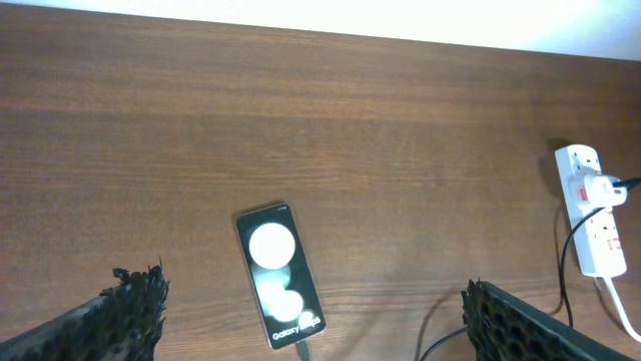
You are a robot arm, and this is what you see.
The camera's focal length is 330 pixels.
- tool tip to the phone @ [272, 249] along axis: 26 centimeters
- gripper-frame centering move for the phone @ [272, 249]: Left: 6 centimeters, down: 18 centimeters
